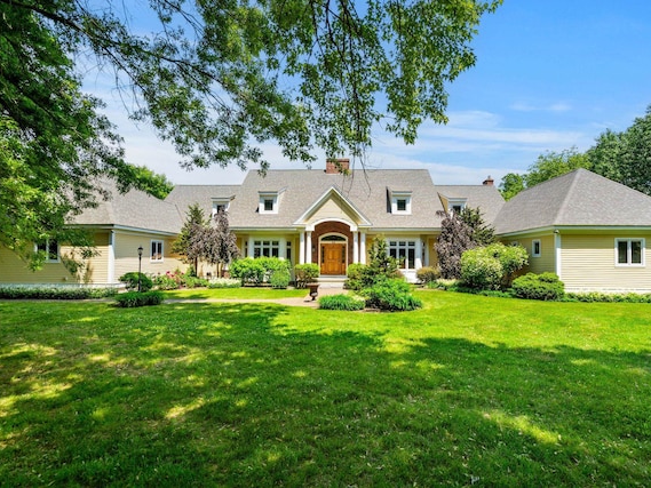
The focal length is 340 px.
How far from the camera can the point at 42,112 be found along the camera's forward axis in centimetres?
691

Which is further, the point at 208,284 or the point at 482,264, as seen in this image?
the point at 208,284

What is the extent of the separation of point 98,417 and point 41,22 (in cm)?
663

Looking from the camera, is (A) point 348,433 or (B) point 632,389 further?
(B) point 632,389

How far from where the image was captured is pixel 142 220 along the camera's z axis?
2069 centimetres

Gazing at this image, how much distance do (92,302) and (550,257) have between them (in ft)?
68.5

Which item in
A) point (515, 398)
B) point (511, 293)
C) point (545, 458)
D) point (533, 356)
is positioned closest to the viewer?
point (545, 458)

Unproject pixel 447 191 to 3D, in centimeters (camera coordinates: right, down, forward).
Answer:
(996, -427, 2739)

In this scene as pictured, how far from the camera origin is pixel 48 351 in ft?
24.0

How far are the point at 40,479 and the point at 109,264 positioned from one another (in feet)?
55.6

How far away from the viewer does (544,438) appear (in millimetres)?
3716

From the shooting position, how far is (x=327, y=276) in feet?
72.1

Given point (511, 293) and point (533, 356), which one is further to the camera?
point (511, 293)

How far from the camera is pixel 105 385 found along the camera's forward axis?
17.7ft

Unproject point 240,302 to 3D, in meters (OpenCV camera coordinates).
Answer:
(-3.50, 2.42, 14.43)

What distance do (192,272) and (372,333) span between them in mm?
16521

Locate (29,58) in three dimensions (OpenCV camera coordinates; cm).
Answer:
(-542, -340, 653)

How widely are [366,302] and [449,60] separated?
9308 mm

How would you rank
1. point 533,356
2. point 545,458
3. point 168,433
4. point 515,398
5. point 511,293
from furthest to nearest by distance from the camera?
point 511,293 → point 533,356 → point 515,398 → point 168,433 → point 545,458

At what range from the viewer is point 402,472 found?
10.5 feet

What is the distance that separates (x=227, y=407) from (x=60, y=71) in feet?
24.7

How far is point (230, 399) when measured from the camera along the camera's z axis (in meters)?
4.80

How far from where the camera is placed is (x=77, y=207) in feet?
32.2
